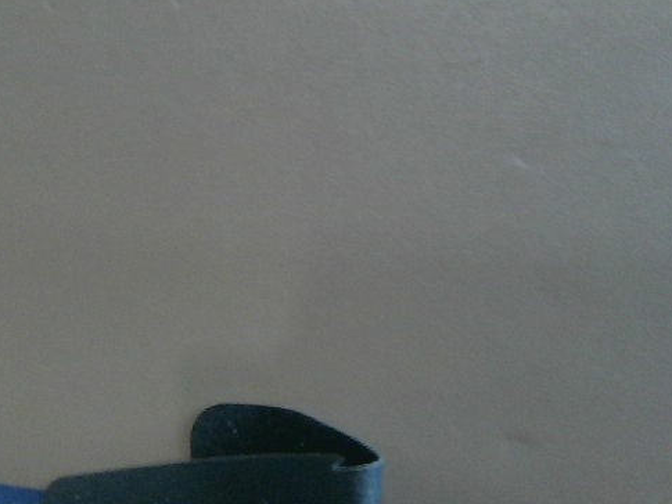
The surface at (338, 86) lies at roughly 7.1 inches from the camera.
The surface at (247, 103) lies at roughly 7.3 inches from the camera.
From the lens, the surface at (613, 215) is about 6.6 inches away.
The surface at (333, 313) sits 7.1 inches from the camera.
